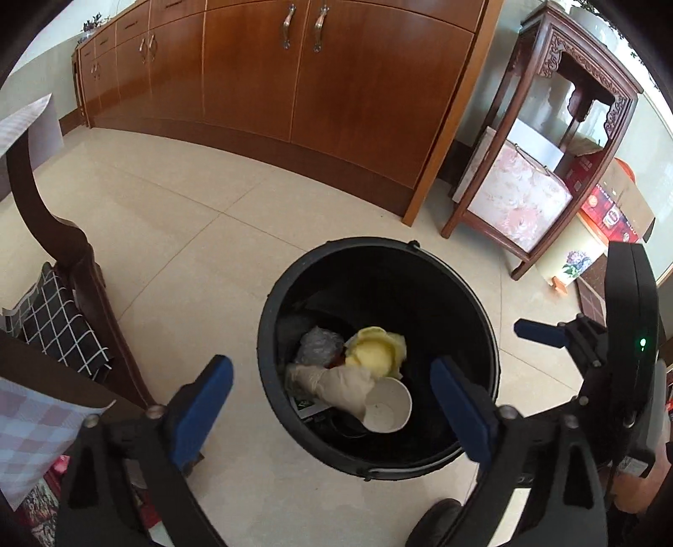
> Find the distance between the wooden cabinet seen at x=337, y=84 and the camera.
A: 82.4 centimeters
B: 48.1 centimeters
B
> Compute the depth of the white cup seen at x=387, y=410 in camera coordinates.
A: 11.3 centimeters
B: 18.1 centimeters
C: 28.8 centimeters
C
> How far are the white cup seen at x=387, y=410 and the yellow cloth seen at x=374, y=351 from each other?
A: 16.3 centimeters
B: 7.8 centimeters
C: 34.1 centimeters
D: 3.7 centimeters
B
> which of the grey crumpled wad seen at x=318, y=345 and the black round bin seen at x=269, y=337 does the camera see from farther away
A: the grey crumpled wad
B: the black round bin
A
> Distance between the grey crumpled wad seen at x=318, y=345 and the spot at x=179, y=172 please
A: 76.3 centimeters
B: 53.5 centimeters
A
